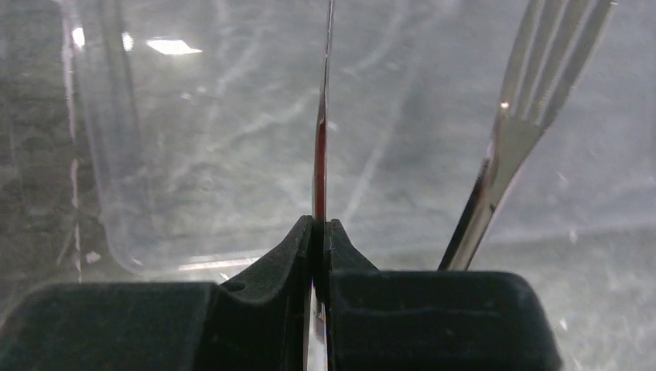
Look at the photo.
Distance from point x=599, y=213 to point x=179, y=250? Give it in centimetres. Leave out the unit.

29.3

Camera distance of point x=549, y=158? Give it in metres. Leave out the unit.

0.229

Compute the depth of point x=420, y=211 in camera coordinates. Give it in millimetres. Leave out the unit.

228

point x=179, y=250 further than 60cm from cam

no

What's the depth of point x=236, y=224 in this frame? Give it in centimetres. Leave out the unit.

22.1

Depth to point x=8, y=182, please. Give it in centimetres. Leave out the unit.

20.8

